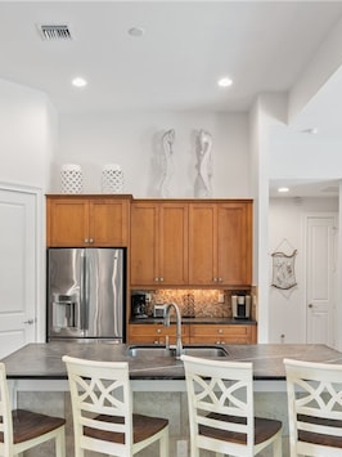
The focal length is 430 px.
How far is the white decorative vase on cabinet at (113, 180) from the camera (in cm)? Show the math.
Edge pixels: (112, 163), (112, 193)
Real size: about 38.0 cm
Size in pixels = 193 - 163 = 30 px
Depth = focal length * real size / size in pixels = 430 * 38.0 / 30 = 544.7 cm
